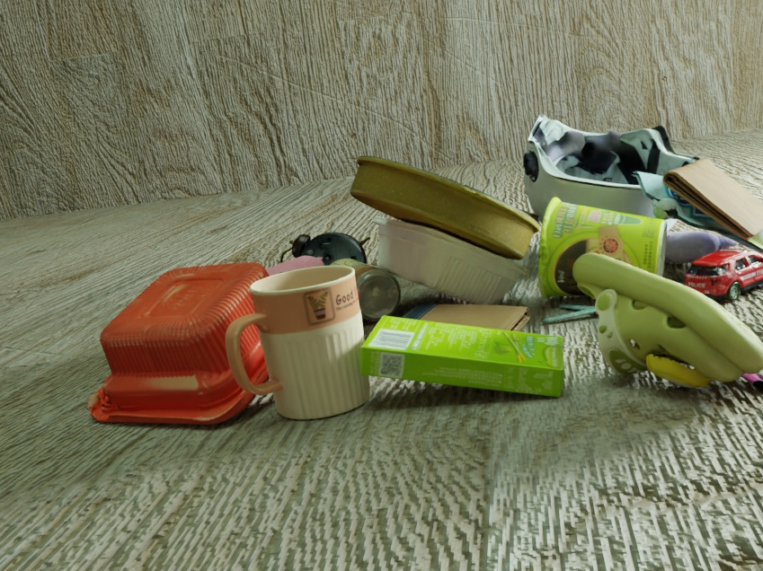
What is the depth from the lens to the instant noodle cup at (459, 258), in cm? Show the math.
Edges: (376, 224), (527, 272)
Actual size parallel to the image plane ~ 17.6 cm
Size in the image = sqrt((527 - 376)**2 + (272 - 224)**2) = 158 px
Focal length ~ 820 px
Distance = focal length * actual size / size in the image = 820 * 17.6 / 158 = 91.3 cm
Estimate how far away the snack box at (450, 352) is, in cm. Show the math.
Edges: (363, 343), (565, 368)
Actual size parallel to the image plane ~ 16.4 cm
Size in the image = sqrt((565 - 363)**2 + (368 - 343)**2) = 204 px
Distance = focal length * actual size / size in the image = 820 * 16.4 / 204 = 65.9 cm
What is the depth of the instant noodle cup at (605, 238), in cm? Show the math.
Edges: (538, 247), (665, 247)
Actual size parallel to the image plane ~ 13.4 cm
Size in the image = 665 - 538 = 127 px
Distance = focal length * actual size / size in the image = 820 * 13.4 / 127 = 86.5 cm
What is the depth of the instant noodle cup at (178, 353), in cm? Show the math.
Edges: (101, 345), (261, 346)
Actual size parallel to the image plane ~ 14.2 cm
Size in the image = sqrt((261 - 101)**2 + (346 - 345)**2) = 160 px
Distance = focal length * actual size / size in the image = 820 * 14.2 / 160 = 72.8 cm
